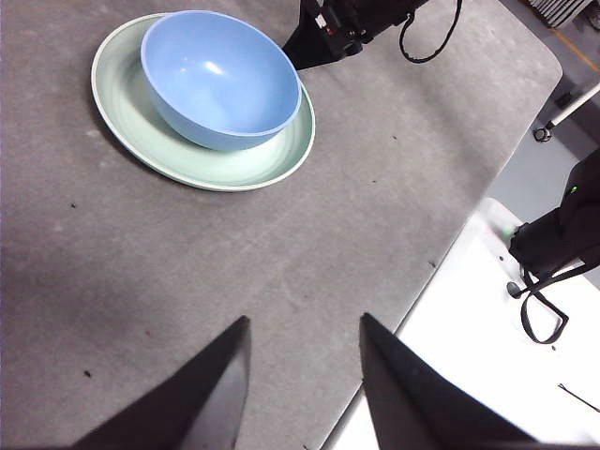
Width across the blue bowl, please. (in mm) No need to be exact. -> ~134 mm.
